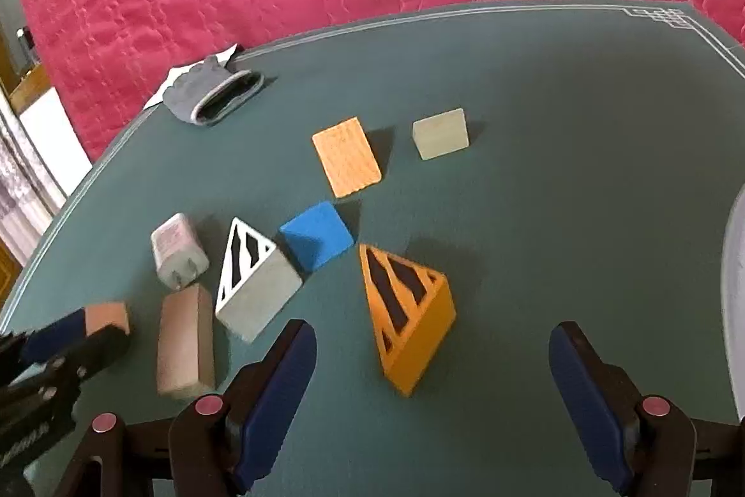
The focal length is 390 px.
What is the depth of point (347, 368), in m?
0.151
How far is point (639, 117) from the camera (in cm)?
22.9
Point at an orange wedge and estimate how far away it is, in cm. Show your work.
Position in the image: (348, 157)
Edges: (323, 168), (370, 147)
Apparent span = √((370 − 323)² + (168 − 147)²) = 51 px
Physical span ≈ 3.0 cm
Distance from the camera = focal length × physical span ÷ apparent span = 390 × 3.0 ÷ 51 = 22.9 cm
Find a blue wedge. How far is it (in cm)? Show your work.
Position in the image: (321, 242)
Edges: (300, 213), (330, 260)
Apparent span = √((330 − 300)² + (260 − 213)²) = 56 px
Physical span ≈ 2.7 cm
Distance from the camera = focal length × physical span ÷ apparent span = 390 × 2.7 ÷ 56 = 18.8 cm
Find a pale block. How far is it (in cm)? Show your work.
Position in the image: (440, 133)
Edges: (414, 143), (466, 126)
Apparent span = √((466 − 414)² + (143 − 126)²) = 55 px
Physical span ≈ 3.2 cm
Distance from the camera = focal length × physical span ÷ apparent span = 390 × 3.2 ÷ 55 = 22.7 cm
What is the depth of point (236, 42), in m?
0.494
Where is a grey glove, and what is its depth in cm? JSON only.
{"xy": [216, 95], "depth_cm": 33.3}
